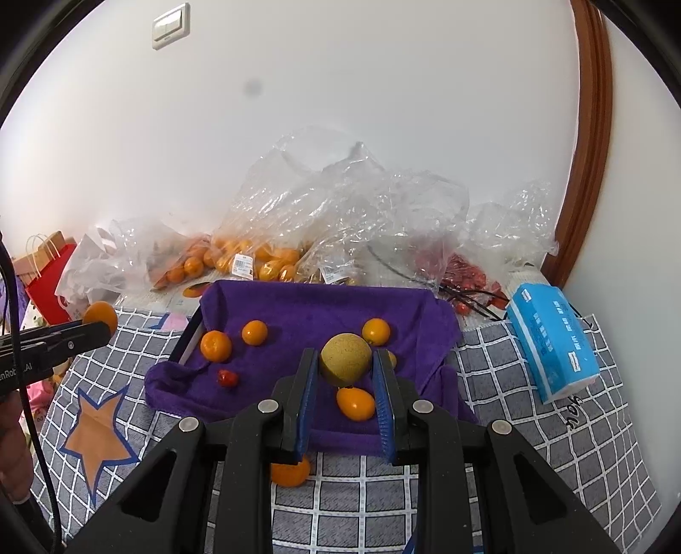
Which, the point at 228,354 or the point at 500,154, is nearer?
the point at 228,354

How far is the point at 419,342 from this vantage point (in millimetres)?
308

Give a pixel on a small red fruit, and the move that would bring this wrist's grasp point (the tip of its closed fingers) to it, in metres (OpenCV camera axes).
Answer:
(227,377), offset (-0.135, 0.063, 0.136)

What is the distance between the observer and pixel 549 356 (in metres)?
0.23

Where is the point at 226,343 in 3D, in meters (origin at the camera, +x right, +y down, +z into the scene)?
(-0.147, 0.065, 0.297)

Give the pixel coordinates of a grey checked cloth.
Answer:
(560, 444)

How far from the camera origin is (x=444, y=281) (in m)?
0.38

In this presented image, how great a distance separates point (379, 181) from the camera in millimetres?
293

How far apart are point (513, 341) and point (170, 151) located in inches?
26.43

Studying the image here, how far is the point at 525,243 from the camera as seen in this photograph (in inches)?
14.31

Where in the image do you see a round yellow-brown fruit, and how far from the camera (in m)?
(346,359), 0.111 m

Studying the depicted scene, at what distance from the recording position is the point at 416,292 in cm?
34.5

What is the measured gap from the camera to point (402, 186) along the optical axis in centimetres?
26.9

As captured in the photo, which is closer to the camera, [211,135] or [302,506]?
[302,506]

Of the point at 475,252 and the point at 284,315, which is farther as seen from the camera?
the point at 475,252

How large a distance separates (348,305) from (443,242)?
0.15m

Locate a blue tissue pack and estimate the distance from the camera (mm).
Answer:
(553, 341), 231 mm

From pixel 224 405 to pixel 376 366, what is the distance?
0.770 feet

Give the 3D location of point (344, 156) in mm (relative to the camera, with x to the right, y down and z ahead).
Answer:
(-1, -223, 398)

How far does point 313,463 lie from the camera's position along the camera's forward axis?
0.708 feet

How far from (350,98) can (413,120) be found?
0.354 ft
